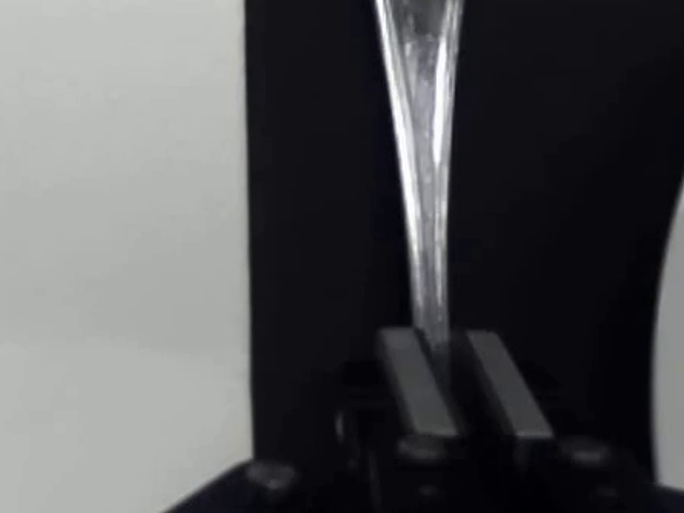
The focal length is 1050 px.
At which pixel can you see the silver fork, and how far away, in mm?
(418,13), 183 mm

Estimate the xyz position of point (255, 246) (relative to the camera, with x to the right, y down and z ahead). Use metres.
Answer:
(-0.014, -0.002, 0.173)

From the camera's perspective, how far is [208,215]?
17.2 cm

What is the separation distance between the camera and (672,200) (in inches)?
7.42

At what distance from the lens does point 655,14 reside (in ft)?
0.64

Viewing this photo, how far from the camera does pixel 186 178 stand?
0.567 ft

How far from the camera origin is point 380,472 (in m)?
0.12

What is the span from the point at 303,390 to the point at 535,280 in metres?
0.04

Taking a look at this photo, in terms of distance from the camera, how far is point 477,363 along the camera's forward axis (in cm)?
15.3

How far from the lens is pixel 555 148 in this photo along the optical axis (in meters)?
0.19

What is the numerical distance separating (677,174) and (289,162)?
0.07m

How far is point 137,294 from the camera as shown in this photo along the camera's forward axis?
168 millimetres

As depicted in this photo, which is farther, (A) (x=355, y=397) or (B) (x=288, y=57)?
(B) (x=288, y=57)

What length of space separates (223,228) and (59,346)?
0.108ft

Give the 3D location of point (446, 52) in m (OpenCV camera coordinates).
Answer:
(0.017, -0.035, 0.183)

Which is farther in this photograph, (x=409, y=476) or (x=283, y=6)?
(x=283, y=6)

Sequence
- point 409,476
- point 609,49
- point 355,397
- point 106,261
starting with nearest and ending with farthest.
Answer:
point 409,476 → point 355,397 → point 106,261 → point 609,49

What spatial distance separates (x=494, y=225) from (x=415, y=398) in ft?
0.17

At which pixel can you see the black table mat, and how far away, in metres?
[558,29], 0.191 metres
